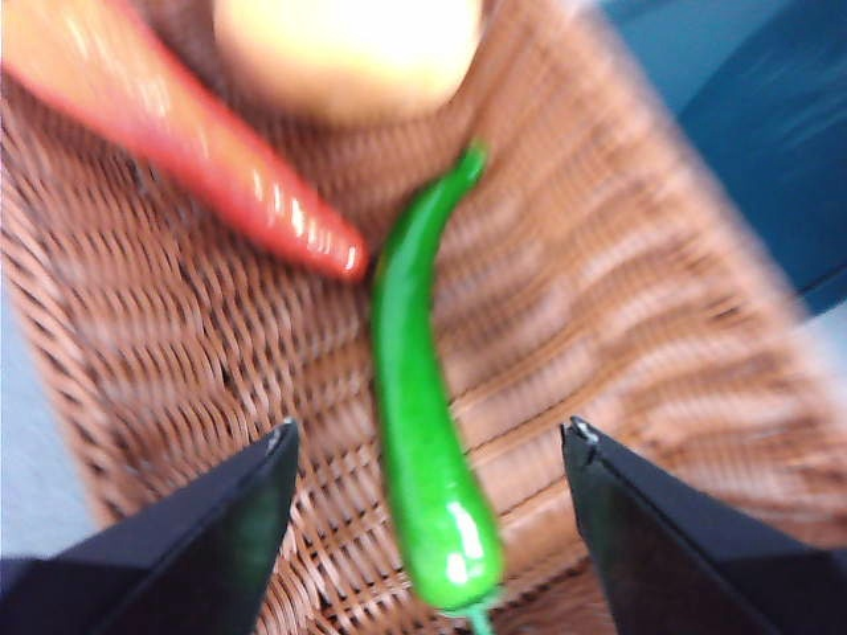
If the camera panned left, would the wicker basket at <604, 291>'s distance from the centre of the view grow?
Yes.
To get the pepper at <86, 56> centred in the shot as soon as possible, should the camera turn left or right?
Left.
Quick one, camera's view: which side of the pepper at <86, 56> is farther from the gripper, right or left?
Left.
